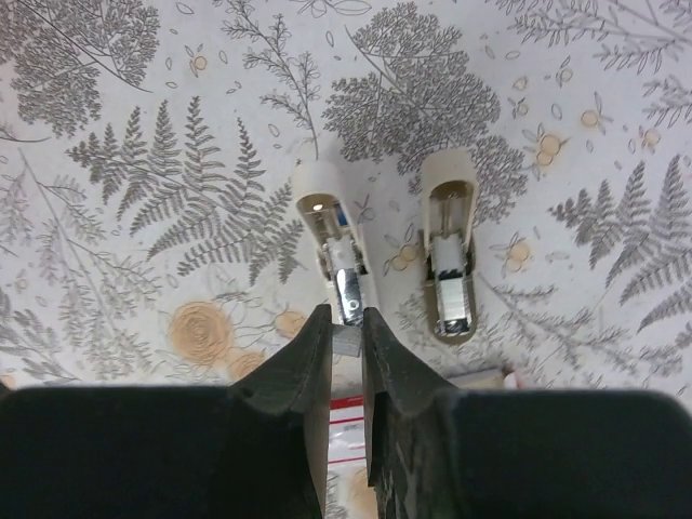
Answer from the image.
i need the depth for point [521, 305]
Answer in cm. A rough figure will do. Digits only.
24
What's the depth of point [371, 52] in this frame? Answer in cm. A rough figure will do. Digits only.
23
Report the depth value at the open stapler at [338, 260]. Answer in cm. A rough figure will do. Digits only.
22
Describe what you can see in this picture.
A dark gripper reaches over a pale surface printed with ferns, leafy sprigs and round flowers. Two small off-white staplers lie open on it, and a small grey metallic piece is at the fingertips. Part of a white item with red stripes shows behind the fingers.
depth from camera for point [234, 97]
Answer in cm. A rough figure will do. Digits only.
24
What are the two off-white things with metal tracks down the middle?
They are small staplers.
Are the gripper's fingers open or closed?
The gripper's fingers are nearly closed, with their tips close together.
